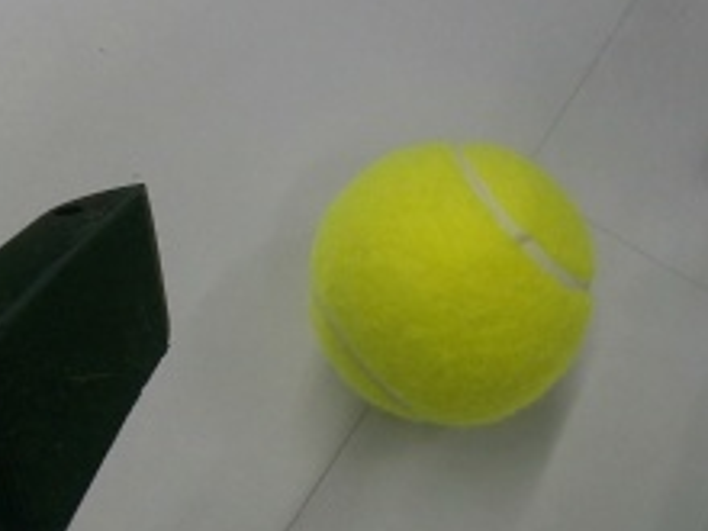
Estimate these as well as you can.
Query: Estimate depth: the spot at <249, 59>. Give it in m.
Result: About 0.241 m
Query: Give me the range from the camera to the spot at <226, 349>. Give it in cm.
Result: About 19.2 cm
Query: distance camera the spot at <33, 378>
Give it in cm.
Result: About 7.3 cm
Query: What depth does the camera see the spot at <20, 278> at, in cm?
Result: About 7.6 cm
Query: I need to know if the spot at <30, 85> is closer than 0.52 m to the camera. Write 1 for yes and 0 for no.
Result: 1
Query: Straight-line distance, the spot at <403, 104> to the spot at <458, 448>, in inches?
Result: About 4.6 in
